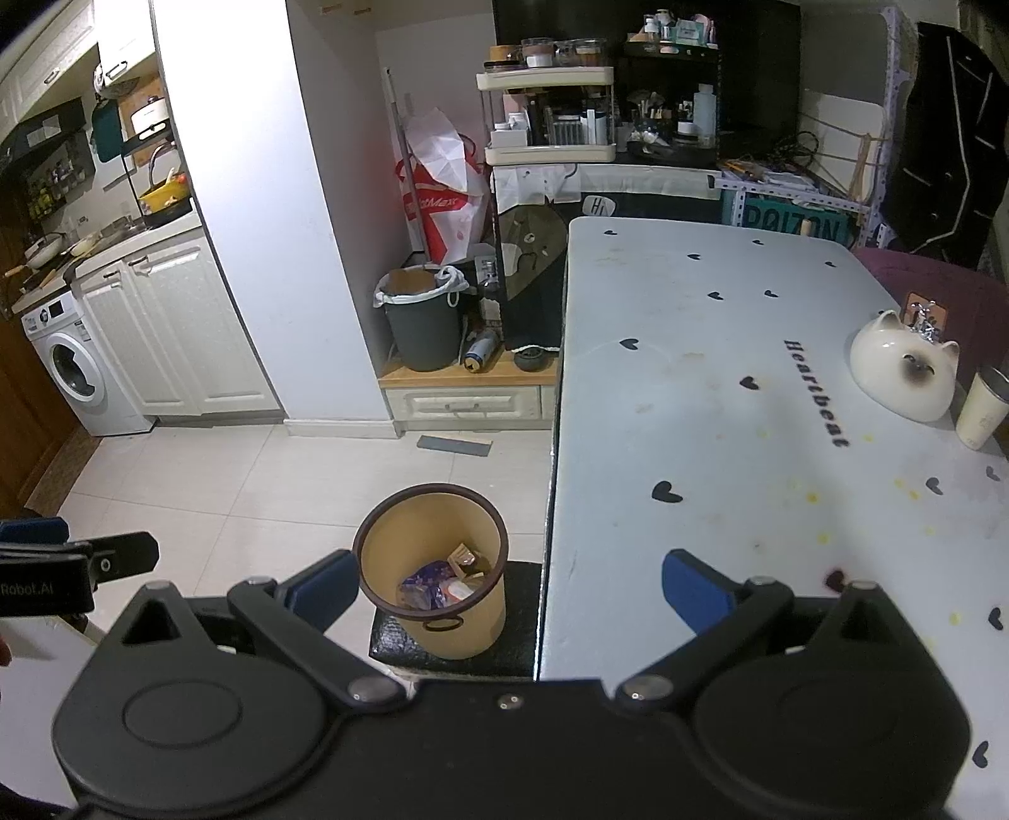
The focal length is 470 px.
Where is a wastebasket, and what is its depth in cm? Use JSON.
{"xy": [422, 317], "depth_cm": 130.5}
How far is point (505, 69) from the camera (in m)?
0.873
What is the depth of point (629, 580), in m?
0.385
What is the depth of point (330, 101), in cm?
92.7
